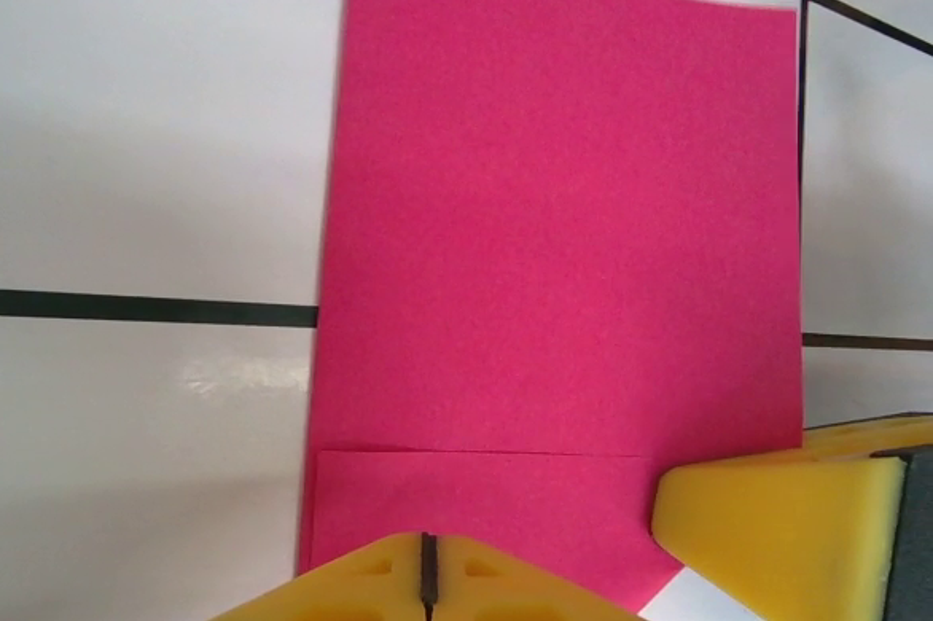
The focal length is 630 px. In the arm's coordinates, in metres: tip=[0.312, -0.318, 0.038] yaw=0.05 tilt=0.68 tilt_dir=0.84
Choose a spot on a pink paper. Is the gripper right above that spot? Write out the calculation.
Pink paper: at (489, 497)
Going straight down, the gripper lands at: (358, 521)
Offset right in the picture: about 0.028 m
Offset up in the picture: about 0.002 m
Picture right, in the arm's axes = (cos(yaw), sin(yaw)) = (cos(0.05), sin(0.05)) = (0.999, 0.050)
Picture up, in the arm's axes = (-sin(yaw), cos(yaw)) = (-0.050, 0.999)
Move = offset right * picture right + offset up * picture up = 0.028 * (0.999, 0.050) + 0.002 * (-0.050, 0.999) = (0.028, 0.003) m
New position = tip + move = (0.312, -0.318) + (0.028, 0.003) = (0.340, -0.315) m
Distance to move = sqrt(0.028^2 + 0.003^2) = 0.028 m
Lined up (within 0.02 m)? 0.028 >= 0.02, so no
